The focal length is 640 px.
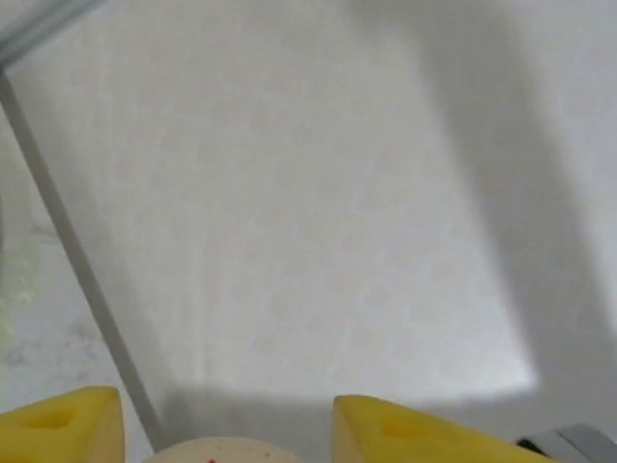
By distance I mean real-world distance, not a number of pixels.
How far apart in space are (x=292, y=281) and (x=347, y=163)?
0.486ft

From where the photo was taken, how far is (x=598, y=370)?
684 millimetres

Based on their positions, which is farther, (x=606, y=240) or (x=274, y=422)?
(x=274, y=422)

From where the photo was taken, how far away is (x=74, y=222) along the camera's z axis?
31.69 inches

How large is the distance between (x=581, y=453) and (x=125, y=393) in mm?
630

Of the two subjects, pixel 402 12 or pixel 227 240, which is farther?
pixel 227 240

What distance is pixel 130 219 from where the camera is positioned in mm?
788

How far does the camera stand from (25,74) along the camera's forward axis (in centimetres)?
80.2

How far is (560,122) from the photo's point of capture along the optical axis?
66.9 centimetres

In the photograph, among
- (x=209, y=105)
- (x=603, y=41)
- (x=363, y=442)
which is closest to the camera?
(x=363, y=442)

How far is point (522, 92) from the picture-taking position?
67.4 centimetres

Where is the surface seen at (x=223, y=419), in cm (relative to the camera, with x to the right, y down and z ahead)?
(-10.5, 23.1, 78.4)

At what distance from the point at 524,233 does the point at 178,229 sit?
386 mm

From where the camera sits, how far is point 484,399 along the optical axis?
71.1cm

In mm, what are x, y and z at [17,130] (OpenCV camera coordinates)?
(-372, -129, 778)

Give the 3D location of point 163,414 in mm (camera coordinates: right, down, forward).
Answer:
(-186, 233, 805)

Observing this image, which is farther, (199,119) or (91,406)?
(199,119)

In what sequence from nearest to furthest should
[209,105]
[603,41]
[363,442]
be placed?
[363,442], [603,41], [209,105]

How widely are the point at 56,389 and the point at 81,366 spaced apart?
0.173ft

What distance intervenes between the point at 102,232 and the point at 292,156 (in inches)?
10.55

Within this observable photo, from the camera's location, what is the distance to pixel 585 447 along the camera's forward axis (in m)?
0.188

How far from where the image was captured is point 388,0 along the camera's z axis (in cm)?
69.2

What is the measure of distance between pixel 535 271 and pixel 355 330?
7.75 inches
